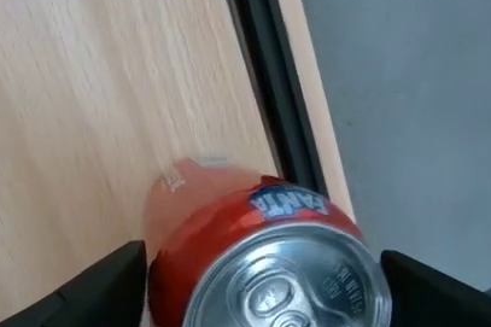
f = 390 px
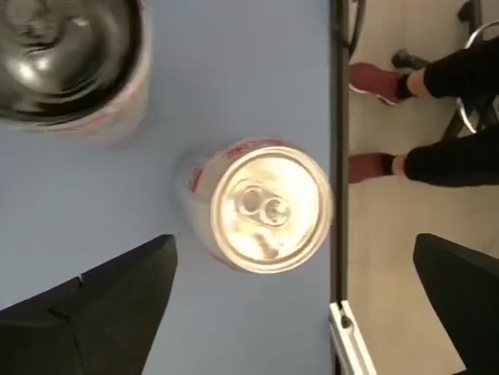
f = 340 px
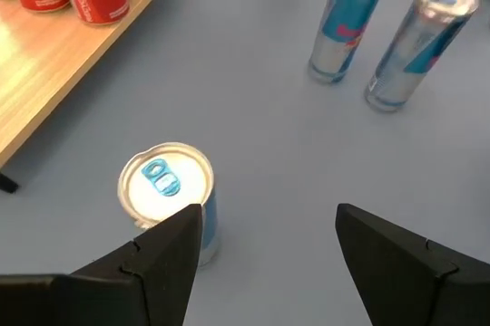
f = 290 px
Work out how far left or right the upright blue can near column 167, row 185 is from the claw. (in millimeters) Looks like 49 millimetres to the left.
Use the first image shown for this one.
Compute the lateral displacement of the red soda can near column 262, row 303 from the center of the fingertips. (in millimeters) Estimate: 3 millimetres to the left.
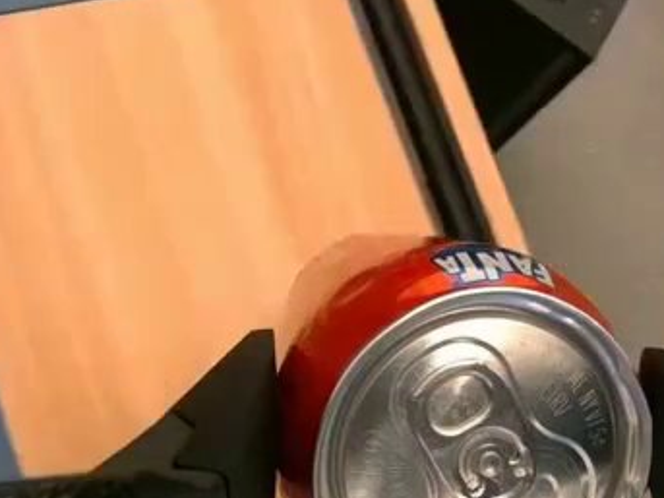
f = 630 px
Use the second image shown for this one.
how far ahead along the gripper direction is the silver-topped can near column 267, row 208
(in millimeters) Roughly 38 millimetres.
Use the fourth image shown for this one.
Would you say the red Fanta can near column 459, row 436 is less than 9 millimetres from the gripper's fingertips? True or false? false
